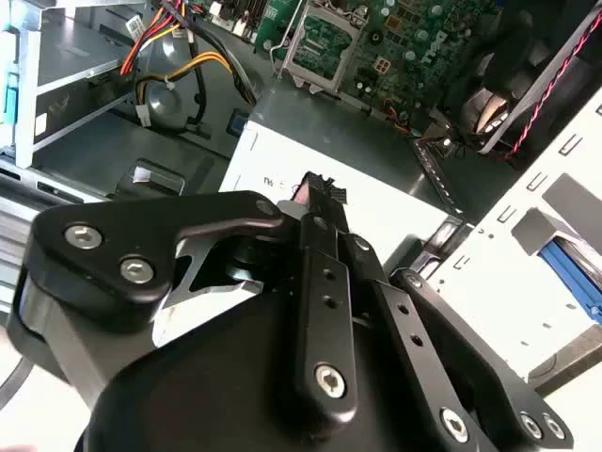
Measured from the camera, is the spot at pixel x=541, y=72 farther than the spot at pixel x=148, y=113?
no

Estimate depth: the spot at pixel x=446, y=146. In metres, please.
0.307 m

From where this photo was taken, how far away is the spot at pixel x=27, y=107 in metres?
0.192 m

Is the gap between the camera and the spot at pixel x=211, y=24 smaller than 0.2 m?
no

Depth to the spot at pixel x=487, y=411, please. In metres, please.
0.085 m

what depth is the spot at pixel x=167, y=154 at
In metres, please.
0.327 m

